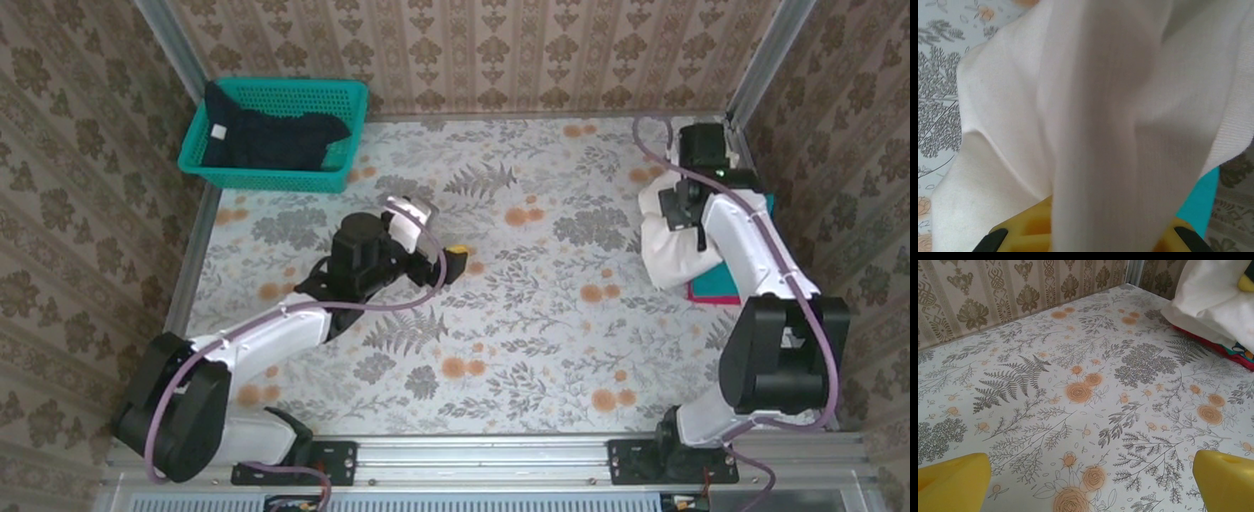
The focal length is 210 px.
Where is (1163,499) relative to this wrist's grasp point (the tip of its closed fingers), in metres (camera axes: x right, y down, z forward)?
(0.088, 0.099, 0.146)

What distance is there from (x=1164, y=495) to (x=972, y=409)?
0.290 m

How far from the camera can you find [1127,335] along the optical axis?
0.479m

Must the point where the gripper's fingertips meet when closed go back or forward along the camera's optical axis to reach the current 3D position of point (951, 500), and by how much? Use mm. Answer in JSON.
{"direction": "back", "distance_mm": 23}

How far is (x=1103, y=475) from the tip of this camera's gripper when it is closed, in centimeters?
17.9

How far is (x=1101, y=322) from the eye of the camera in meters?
0.514

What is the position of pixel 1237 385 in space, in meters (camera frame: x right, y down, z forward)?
(0.287, -0.002, 0.387)

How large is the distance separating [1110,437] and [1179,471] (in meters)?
0.099

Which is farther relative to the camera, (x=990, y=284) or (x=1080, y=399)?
(x=990, y=284)

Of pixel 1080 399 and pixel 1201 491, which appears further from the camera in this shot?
pixel 1080 399

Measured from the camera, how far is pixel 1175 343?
0.470 meters

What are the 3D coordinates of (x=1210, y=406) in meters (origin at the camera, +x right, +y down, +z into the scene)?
(0.209, 0.035, 0.346)

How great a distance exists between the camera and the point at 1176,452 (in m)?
0.282

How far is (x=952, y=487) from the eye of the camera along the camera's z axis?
7.1 centimetres

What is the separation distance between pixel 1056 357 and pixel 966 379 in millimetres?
164

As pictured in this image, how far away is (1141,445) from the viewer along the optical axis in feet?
0.941

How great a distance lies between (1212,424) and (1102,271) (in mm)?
565

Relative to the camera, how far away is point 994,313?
48.5 cm

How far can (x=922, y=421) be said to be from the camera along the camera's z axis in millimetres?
288

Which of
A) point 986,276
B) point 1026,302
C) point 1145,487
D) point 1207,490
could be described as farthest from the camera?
point 1026,302

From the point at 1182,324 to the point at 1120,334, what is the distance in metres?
0.135

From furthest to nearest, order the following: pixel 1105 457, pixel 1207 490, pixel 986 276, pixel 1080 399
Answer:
pixel 986 276 → pixel 1080 399 → pixel 1105 457 → pixel 1207 490

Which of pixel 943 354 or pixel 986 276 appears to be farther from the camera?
pixel 986 276

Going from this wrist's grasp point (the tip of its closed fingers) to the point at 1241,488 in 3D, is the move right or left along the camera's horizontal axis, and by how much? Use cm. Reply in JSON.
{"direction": "right", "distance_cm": 4.9}

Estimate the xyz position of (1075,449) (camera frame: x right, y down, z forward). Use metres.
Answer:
(-0.017, 0.085, 0.275)

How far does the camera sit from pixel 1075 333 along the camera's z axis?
0.471m

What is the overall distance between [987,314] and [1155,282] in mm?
565
